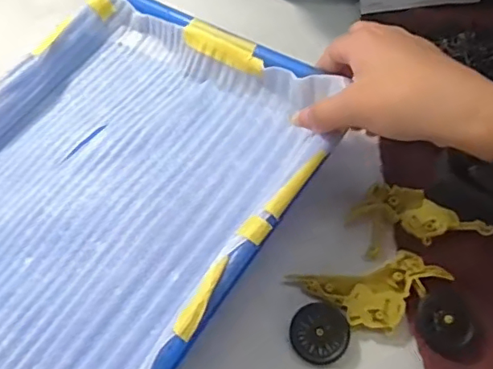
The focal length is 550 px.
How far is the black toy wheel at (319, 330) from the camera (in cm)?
36.8
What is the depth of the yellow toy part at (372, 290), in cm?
37.6
